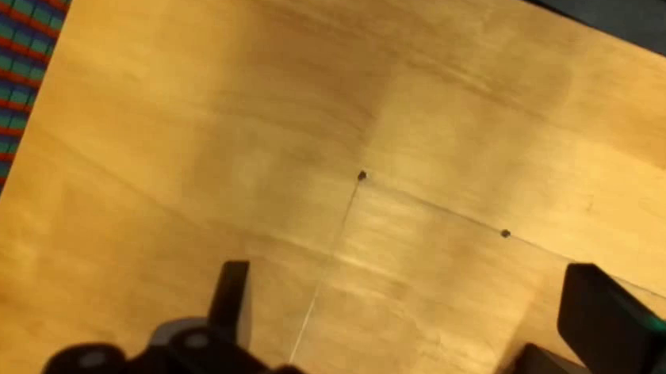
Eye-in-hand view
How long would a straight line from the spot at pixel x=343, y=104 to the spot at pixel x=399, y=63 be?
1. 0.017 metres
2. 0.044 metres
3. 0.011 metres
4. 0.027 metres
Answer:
2
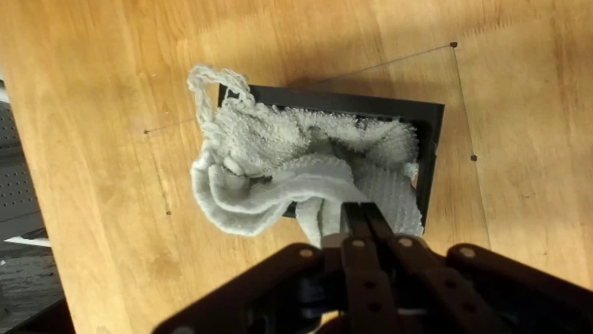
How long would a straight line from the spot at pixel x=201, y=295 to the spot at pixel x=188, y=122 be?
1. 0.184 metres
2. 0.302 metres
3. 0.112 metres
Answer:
1
